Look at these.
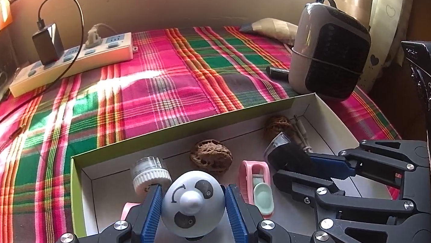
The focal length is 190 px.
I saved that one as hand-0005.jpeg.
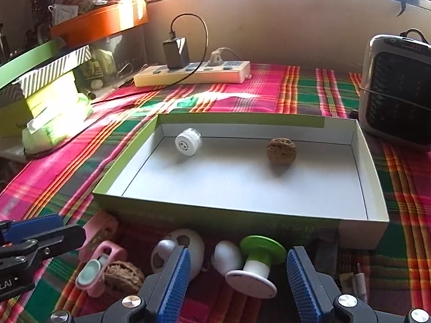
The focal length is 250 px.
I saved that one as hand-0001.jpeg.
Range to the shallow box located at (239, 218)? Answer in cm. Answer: ~17.6 centimetres
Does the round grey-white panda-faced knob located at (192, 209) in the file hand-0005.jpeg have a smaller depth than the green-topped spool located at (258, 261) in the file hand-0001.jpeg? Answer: Yes
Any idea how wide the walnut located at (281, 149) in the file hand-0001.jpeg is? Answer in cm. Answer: ~3.0 centimetres
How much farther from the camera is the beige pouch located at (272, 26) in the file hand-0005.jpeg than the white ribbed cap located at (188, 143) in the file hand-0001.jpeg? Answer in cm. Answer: 6.6 centimetres
